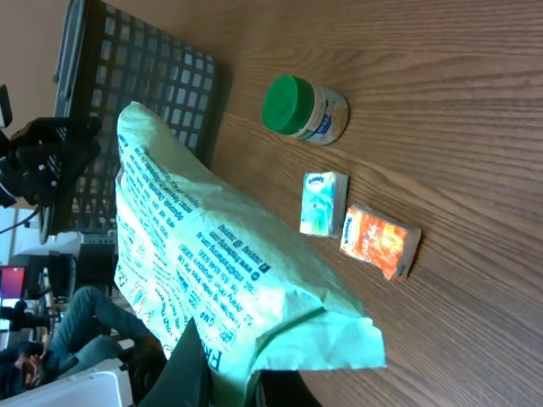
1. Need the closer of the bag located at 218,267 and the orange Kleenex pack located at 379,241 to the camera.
The bag is closer.
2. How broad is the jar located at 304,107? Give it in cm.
Approximately 6.1 cm.
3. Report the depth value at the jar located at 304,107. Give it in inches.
It's 15.7 in away.
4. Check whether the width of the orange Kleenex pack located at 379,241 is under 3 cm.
nope
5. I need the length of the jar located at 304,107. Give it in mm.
close to 100 mm
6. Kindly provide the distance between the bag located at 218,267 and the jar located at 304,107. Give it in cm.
They're about 34.9 cm apart.
